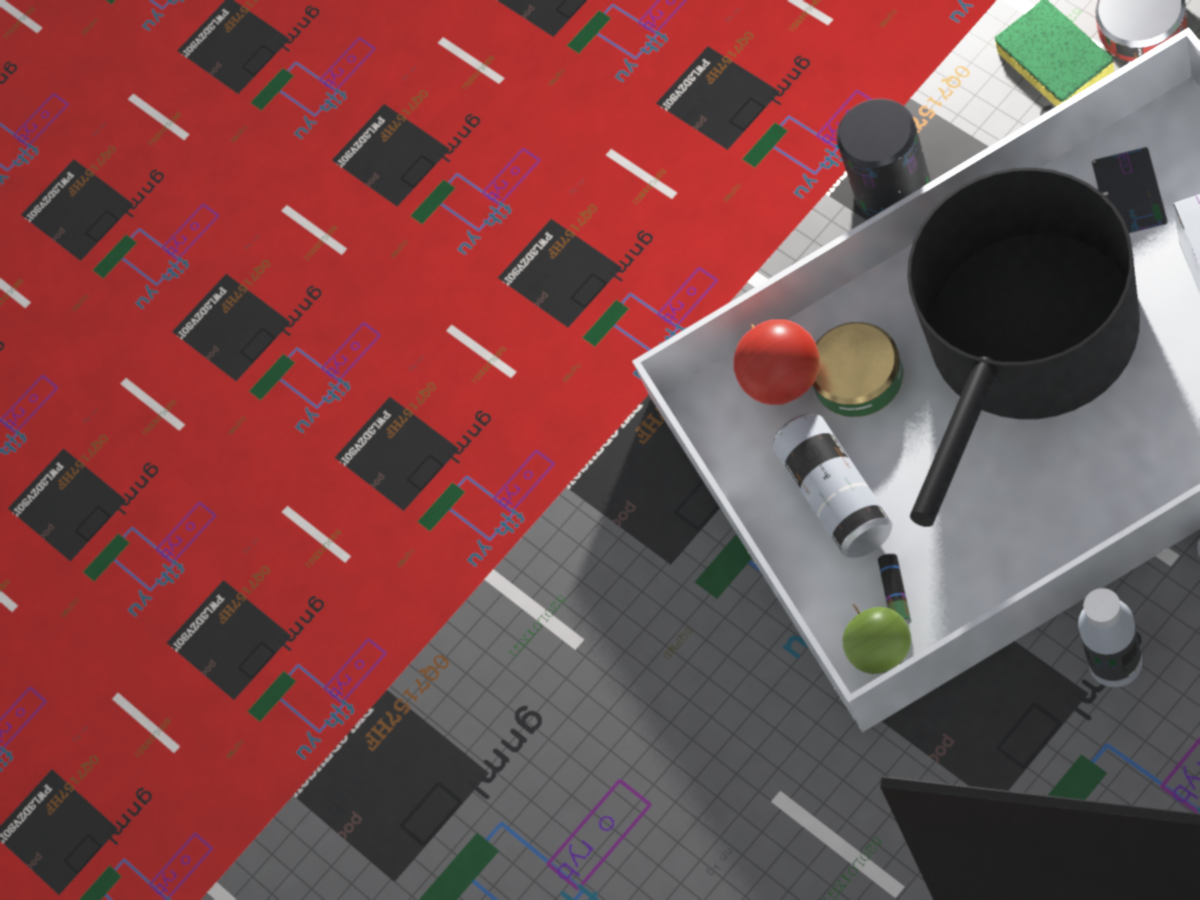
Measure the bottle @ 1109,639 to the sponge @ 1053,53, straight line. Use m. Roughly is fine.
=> 0.6 metres.
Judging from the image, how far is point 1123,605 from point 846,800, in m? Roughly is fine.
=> 0.3 metres.
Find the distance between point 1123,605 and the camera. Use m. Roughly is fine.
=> 2.5 metres.
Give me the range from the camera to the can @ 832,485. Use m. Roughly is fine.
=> 2.7 metres.
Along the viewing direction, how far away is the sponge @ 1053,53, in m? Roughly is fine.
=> 2.8 metres.
